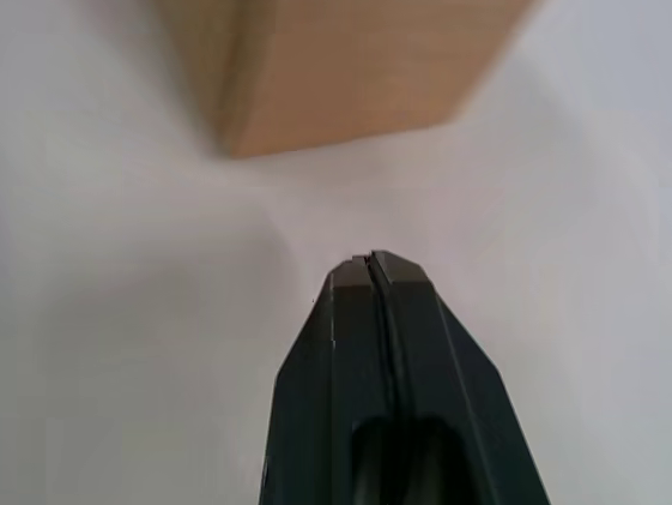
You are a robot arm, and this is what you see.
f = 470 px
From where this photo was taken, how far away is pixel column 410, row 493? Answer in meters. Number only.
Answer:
0.063
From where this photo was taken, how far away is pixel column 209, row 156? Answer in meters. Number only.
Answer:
0.142
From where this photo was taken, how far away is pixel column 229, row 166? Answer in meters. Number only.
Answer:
0.143
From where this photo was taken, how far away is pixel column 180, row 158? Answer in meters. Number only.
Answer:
0.139
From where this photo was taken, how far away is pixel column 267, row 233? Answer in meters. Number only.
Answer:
0.136
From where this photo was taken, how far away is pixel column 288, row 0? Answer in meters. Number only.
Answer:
0.101
